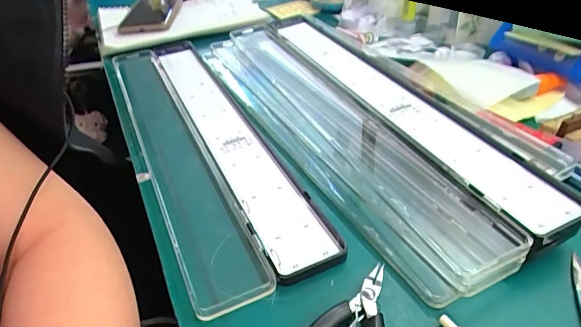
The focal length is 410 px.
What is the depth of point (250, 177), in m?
0.412
